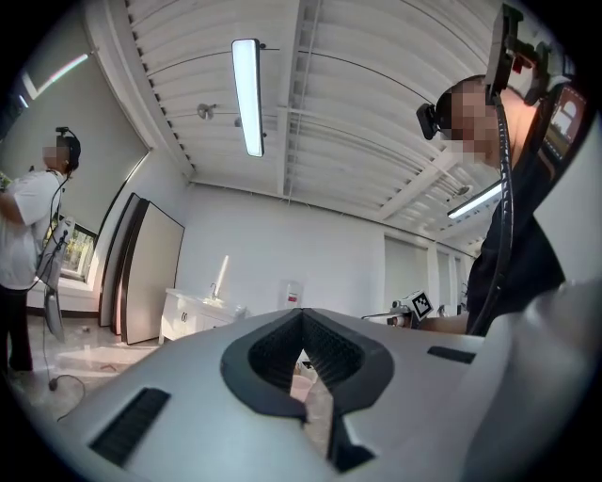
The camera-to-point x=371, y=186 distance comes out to two hundred ten centimetres.
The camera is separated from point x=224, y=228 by two hundred thirty-one centimetres.
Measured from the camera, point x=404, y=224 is two hundred sixty-six centimetres away.
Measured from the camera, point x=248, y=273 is two hundred thirteen centimetres away.
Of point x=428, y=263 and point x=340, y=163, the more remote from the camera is point x=428, y=263.
